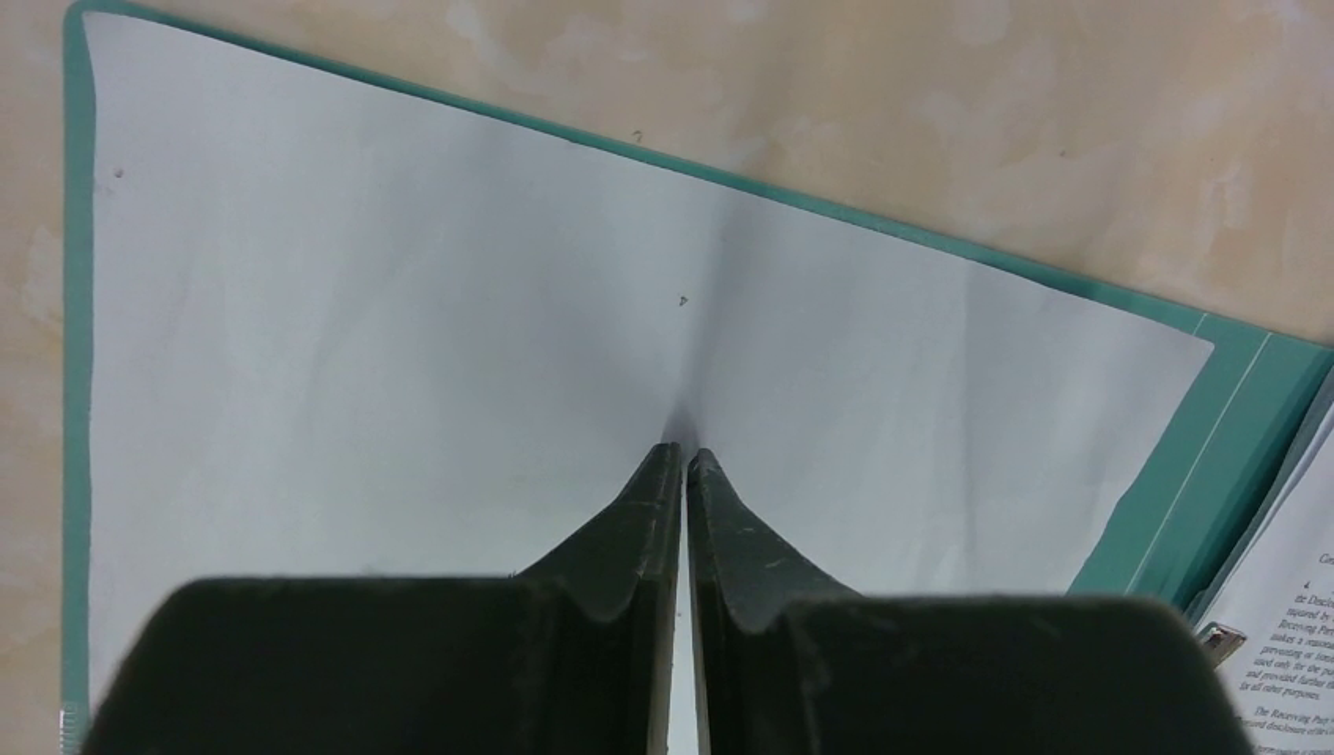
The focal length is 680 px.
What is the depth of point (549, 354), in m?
0.140
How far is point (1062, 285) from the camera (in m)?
0.152
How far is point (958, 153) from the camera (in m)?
0.139
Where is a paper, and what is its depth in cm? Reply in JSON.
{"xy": [428, 305], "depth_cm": 13.4}
